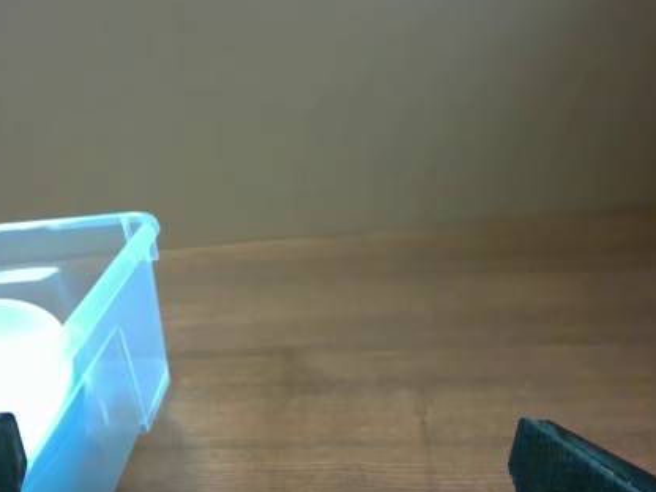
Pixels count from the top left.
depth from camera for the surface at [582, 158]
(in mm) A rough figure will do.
Around 620 mm
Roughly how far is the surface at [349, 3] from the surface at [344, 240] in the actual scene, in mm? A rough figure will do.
Around 261 mm
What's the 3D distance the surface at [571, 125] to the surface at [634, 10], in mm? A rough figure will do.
Around 122 mm
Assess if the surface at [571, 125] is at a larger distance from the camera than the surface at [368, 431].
Yep
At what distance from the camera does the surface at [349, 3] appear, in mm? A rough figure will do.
Around 526 mm
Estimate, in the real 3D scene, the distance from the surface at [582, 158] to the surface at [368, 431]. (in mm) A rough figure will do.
Around 444 mm
